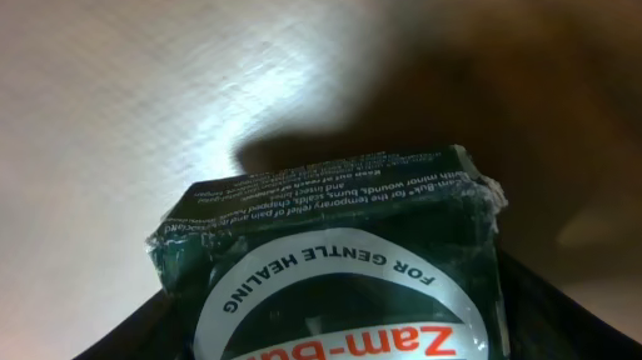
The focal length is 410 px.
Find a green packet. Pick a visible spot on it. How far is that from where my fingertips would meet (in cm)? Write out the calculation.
Where the fingertips would meet: pixel (338, 293), depth ~ 9.5 cm
Green packet: pixel (324, 259), depth ~ 7.2 cm
Forward = object depth - fingertip depth = 7.2 - 9.5 = -2.3 cm
Right of the fingertips ~ -0.2 cm
Down from the fingertips ~ -1.4 cm
Straight-line distance = sqrt(forward**2 + right**2 + down**2) = sqrt((-2.3)**2 + (-0.2)**2 + (-1.4)**2) = 2.7 cm
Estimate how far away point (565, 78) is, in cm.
8.1
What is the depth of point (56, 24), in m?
0.10
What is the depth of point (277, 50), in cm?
9.2
